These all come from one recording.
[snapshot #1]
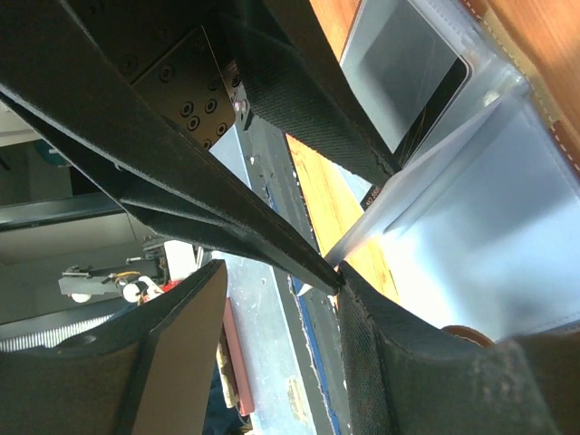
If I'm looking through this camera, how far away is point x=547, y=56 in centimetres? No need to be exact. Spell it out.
ten centimetres
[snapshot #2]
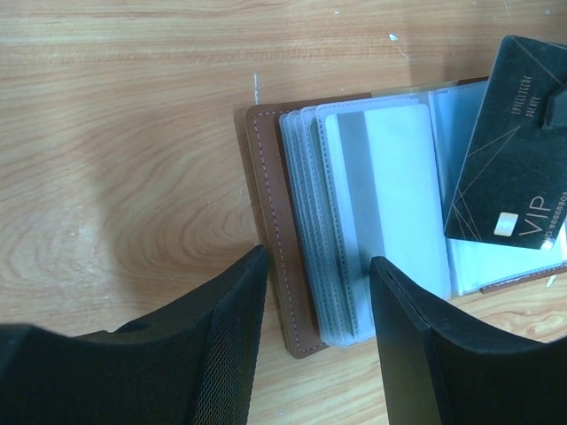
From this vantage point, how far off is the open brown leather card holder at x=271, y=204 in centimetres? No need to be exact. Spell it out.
fifteen centimetres
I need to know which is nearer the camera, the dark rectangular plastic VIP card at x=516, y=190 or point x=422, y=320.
point x=422, y=320
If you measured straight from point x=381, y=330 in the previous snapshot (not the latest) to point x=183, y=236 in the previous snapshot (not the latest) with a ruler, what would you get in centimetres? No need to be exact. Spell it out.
nine centimetres
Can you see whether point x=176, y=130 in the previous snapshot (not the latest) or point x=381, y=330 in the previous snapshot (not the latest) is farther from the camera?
point x=176, y=130 in the previous snapshot (not the latest)
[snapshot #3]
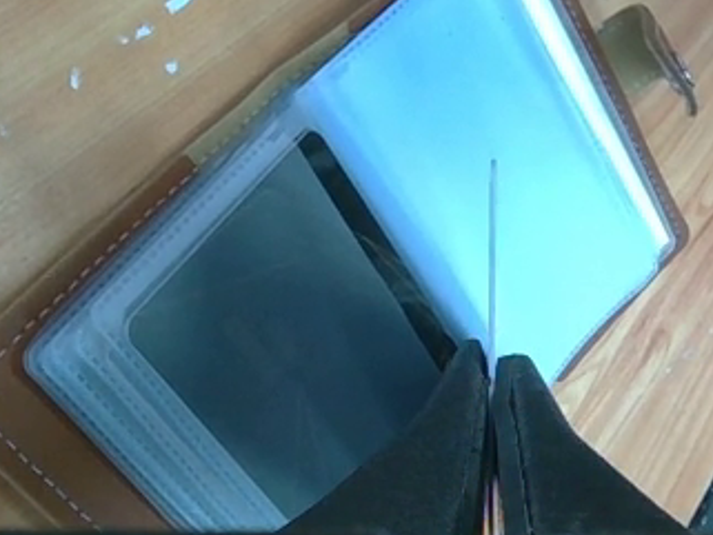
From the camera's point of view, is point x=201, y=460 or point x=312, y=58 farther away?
point x=312, y=58
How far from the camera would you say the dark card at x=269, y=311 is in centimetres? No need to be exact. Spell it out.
seventeen centimetres
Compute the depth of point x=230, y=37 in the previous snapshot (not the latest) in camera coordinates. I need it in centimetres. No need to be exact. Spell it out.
fifteen centimetres
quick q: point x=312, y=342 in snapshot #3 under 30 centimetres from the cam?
yes
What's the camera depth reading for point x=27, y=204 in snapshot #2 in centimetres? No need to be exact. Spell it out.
thirteen centimetres
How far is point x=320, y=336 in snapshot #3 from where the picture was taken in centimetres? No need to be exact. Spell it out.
eighteen centimetres
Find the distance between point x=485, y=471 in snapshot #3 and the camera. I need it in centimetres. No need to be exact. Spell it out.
ten centimetres
